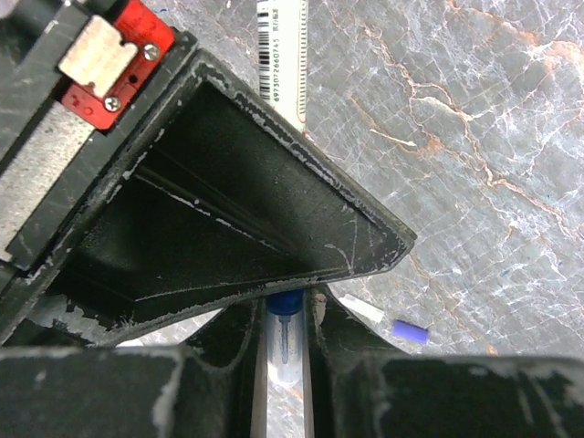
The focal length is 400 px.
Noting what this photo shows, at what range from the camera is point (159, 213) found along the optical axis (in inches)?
3.45

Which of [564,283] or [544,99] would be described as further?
[564,283]

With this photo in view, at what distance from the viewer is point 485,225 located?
283 millimetres

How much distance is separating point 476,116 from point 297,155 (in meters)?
0.21

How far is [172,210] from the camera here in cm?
8.8

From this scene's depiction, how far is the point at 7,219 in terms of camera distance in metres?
0.07

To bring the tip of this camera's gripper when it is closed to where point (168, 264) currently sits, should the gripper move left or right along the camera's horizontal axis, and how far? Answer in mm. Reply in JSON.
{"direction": "left", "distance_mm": 27}

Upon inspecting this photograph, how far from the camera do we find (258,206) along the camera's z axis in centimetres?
9.4

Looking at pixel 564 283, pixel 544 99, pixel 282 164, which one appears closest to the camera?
pixel 282 164

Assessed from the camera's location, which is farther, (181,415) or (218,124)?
(218,124)

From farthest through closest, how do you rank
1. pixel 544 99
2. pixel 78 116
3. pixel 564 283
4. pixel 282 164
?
pixel 564 283, pixel 544 99, pixel 282 164, pixel 78 116

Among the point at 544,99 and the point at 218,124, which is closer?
the point at 218,124

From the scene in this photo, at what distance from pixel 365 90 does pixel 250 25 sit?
0.10 metres

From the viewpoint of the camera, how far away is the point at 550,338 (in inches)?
11.92

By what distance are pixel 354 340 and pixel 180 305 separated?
44 mm

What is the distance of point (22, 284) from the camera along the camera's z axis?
72 mm

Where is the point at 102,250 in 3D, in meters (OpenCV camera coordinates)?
(-0.043, 0.007, 0.088)

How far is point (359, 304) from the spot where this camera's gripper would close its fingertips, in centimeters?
24.6

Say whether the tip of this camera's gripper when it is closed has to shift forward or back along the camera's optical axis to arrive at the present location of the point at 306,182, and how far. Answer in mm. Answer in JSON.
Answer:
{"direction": "back", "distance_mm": 55}

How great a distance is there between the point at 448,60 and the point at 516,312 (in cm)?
19.8

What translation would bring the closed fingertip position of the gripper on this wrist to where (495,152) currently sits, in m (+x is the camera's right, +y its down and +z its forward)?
(0.134, -0.062, 0.106)

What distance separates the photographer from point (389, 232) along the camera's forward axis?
0.356 ft

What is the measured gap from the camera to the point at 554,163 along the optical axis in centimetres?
24.3

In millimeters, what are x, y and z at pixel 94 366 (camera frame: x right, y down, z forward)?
(-17, 13, 33)

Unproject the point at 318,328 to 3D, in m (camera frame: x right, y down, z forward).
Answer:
(0.005, 0.023, 0.084)

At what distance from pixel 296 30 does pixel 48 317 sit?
82 millimetres

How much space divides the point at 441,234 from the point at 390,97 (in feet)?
0.37
